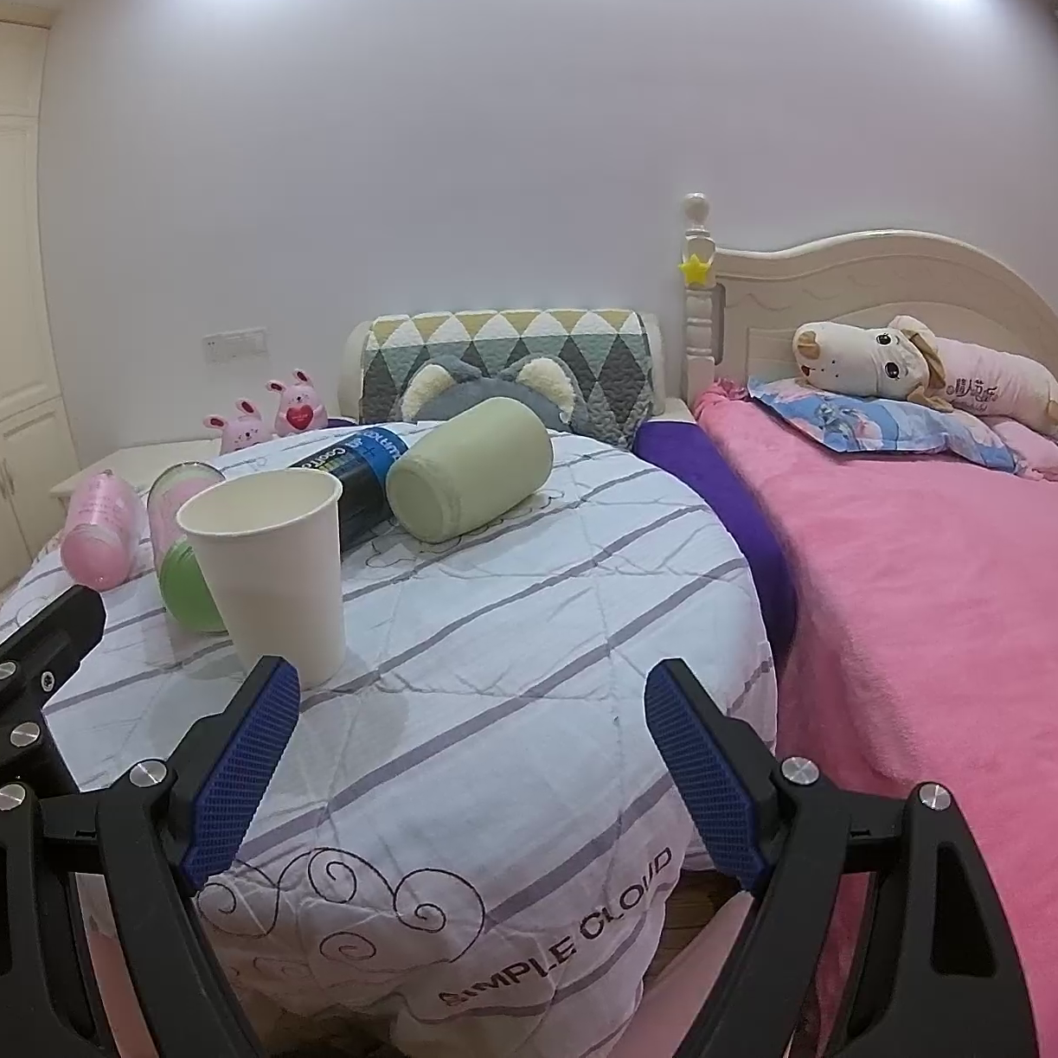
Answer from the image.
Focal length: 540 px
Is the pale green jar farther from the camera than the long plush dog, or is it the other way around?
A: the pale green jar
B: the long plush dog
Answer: B
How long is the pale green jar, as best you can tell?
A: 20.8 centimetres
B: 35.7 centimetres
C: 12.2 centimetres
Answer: C
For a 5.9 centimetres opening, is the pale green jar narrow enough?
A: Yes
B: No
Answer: B
